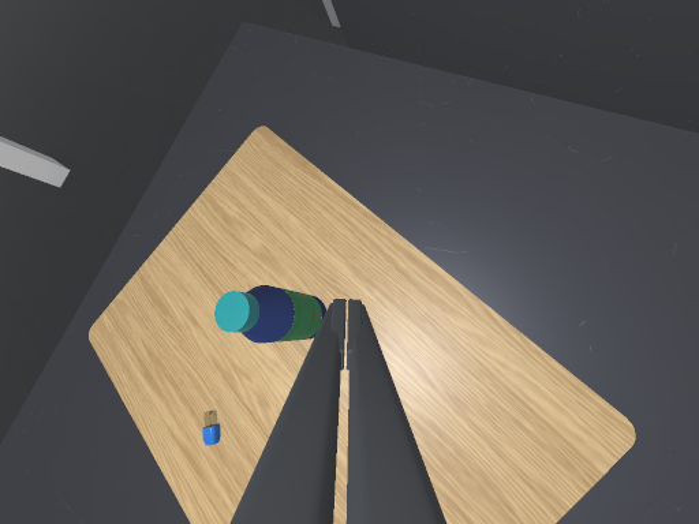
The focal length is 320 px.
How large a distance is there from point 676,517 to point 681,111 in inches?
21.04

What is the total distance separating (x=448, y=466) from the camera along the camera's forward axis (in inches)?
11.09

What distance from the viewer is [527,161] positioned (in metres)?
0.313

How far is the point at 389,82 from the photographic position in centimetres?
37.8

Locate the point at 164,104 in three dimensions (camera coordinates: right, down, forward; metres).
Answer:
(-1.002, -0.854, 1.714)

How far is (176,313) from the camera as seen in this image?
40.6 centimetres

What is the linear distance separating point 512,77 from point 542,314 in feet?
1.588

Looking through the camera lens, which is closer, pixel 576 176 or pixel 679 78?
pixel 576 176

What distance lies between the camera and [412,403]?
0.986 ft

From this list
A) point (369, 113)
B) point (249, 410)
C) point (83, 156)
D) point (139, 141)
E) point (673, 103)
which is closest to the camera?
point (249, 410)

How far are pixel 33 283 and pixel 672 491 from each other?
98.82 inches

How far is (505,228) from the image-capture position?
1.008 ft

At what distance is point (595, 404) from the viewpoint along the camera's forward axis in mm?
258

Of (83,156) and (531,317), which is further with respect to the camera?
(83,156)

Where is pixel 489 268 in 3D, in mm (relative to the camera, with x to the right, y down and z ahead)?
(135, 6, 305)

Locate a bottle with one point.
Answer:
[270,314]

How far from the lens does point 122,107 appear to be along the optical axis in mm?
1820

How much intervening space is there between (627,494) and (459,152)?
32.5 centimetres

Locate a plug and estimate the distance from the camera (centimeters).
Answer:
[210,429], 34.4 centimeters
